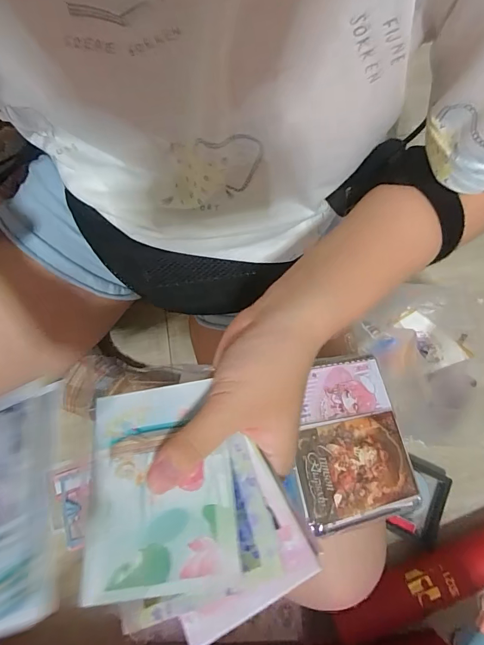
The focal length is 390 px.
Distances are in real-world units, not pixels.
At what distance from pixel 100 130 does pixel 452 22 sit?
0.731 feet

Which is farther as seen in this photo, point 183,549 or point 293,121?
point 293,121

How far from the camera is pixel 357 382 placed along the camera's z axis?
34.1 centimetres

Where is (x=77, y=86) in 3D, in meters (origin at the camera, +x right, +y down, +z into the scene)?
(-0.102, -0.147, 0.243)

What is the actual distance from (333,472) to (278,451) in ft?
0.409

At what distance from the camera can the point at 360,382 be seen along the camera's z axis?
342 millimetres

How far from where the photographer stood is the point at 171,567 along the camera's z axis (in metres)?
0.183

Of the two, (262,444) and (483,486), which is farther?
(483,486)

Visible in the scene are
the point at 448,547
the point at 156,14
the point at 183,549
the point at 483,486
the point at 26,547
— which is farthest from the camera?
the point at 483,486

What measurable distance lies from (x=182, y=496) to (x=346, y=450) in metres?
0.162

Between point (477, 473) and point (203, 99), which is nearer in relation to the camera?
point (203, 99)

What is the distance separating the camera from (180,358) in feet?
1.835

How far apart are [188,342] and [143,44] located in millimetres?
394

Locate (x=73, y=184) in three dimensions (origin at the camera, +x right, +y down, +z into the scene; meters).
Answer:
(-0.134, -0.110, 0.311)

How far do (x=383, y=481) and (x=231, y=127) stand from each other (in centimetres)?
28.4

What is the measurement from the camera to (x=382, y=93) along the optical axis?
0.678 ft

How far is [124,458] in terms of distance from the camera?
21.3cm

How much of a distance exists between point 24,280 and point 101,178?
174 mm

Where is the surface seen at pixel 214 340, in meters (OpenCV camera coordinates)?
(-0.035, 0.023, 0.491)

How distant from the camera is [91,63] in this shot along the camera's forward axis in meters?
0.232

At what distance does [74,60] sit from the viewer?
0.749 ft

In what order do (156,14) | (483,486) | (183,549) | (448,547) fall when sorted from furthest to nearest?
(483,486) → (448,547) → (156,14) → (183,549)

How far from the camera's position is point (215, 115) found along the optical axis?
233 mm
